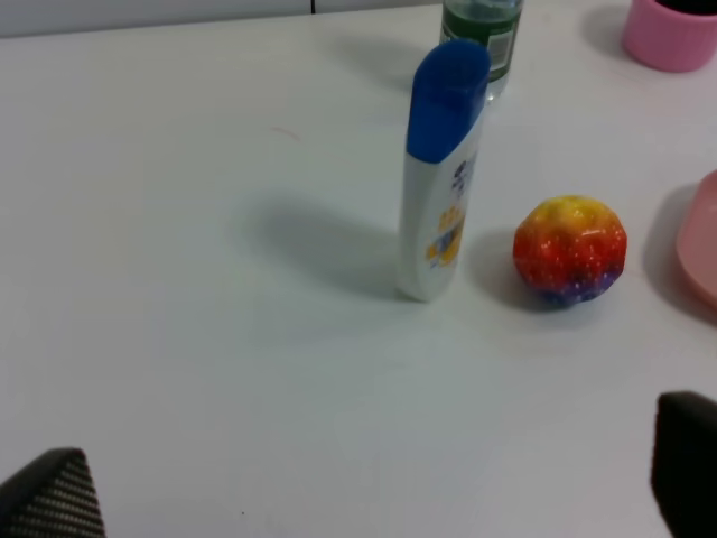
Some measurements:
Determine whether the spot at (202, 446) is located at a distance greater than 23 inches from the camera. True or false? false
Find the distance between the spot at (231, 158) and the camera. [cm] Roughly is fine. approximately 53 centimeters
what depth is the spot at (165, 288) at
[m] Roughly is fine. approximately 0.44 meters
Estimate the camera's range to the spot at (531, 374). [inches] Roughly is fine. approximately 16 inches
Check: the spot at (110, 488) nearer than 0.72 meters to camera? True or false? true
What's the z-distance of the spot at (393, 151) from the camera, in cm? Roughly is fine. approximately 54 centimeters
